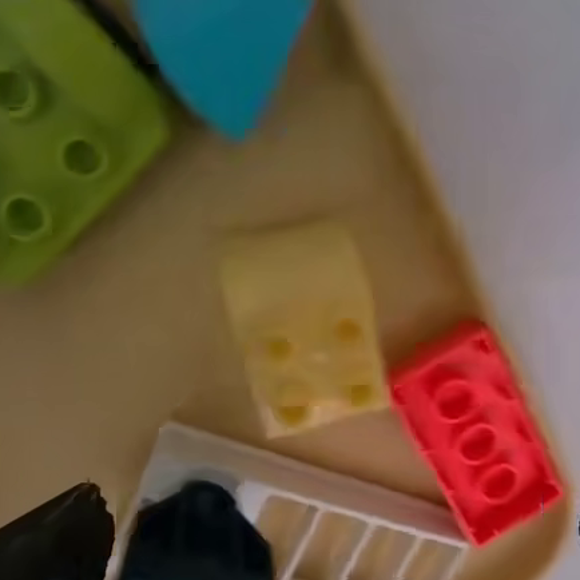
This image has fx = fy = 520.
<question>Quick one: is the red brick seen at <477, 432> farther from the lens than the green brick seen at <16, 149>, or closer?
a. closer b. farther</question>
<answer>b</answer>
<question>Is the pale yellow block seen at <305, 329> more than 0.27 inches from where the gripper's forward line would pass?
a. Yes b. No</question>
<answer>a</answer>
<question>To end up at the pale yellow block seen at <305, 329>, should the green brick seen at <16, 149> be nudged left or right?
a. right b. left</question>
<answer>a</answer>
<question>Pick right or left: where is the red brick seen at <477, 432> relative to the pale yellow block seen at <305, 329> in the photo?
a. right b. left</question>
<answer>a</answer>
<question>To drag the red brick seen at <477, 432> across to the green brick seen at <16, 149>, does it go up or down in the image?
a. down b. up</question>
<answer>b</answer>
